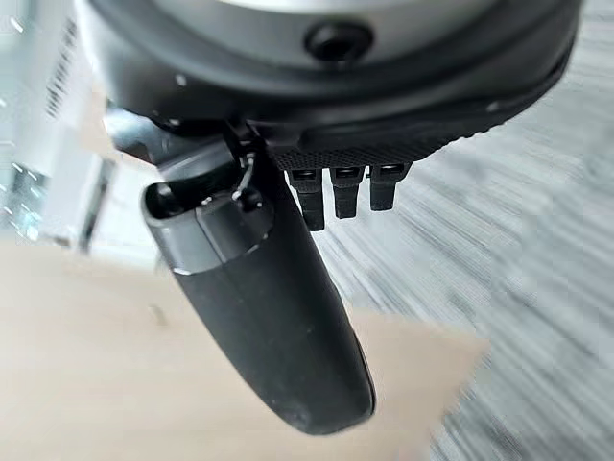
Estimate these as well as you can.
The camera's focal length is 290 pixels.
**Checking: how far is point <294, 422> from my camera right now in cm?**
8.6 centimeters

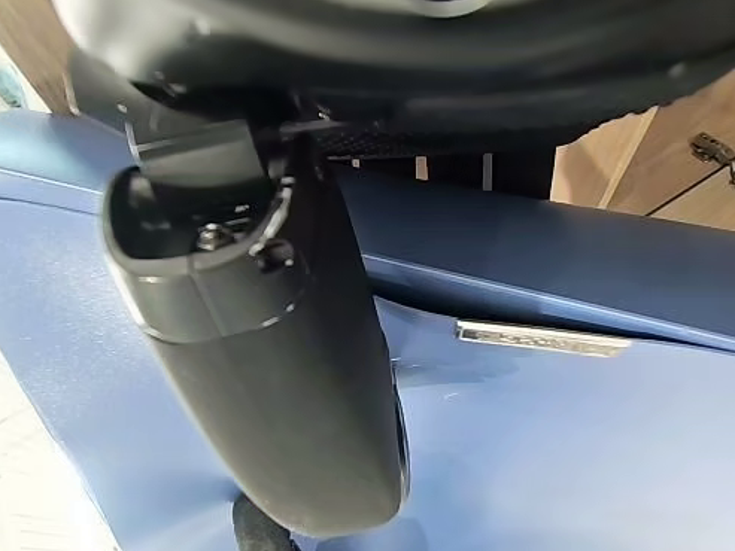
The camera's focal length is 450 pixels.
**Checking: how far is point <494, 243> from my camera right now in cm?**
10.3 centimeters

